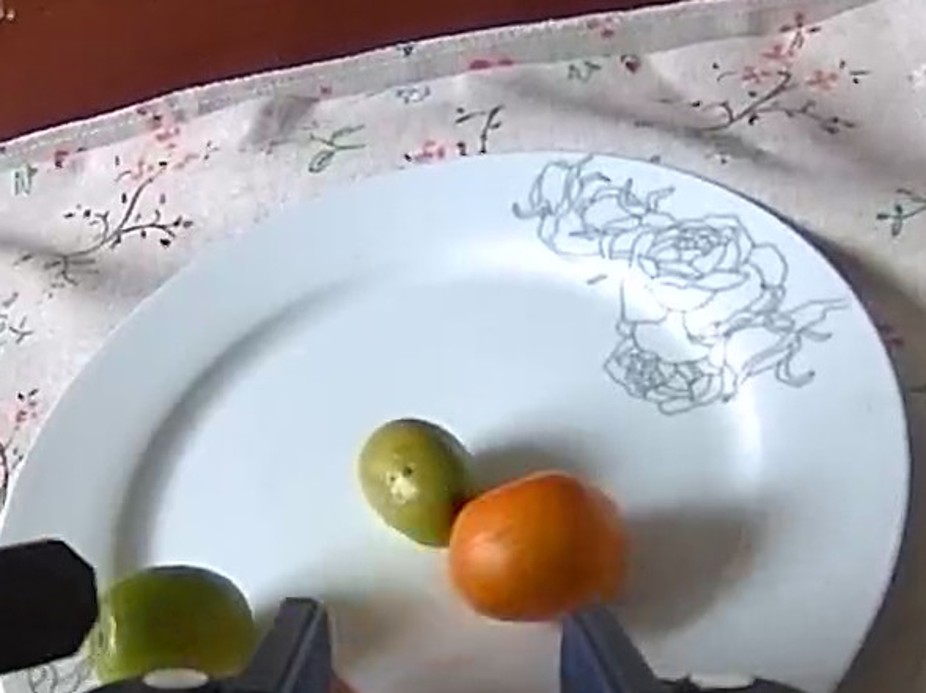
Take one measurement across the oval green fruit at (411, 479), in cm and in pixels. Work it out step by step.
Actual size ≈ 2.3 cm
Edges: (389, 527), (437, 426)
Size in pixels = √((437 − 389)² + (527 − 426)²) = 112 px
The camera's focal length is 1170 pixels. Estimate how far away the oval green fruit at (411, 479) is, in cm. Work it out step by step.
Distance = focal length × actual size / size in pixels = 1170 × 2.3 / 112 = 24.0 cm
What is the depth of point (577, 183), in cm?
30.0
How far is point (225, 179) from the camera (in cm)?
35.7
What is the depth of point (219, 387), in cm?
29.5
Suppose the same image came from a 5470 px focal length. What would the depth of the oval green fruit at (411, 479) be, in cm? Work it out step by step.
Distance = focal length × actual size / size in pixels = 5470 × 2.3 / 112 = 112.3 cm
